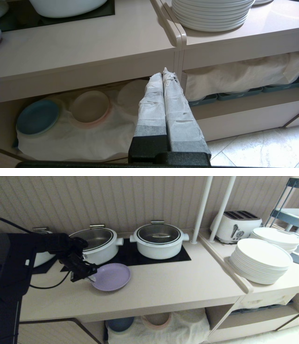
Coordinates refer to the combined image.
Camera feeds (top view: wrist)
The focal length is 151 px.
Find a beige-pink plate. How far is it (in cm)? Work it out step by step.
Location: (89, 107)
Opposite edges: (73, 116), (107, 97)
Size in the image = √((107 − 73)² + (116 − 97)²) = 39 px
Physical size ≈ 19.3 cm
Depth = focal length × physical size ÷ size in the image = 151 × 19.3 ÷ 39 = 74.7 cm
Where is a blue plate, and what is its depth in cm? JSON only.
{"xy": [37, 116], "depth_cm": 78.1}
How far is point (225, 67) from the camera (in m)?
0.694
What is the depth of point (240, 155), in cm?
101.6
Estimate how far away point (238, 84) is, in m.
0.742
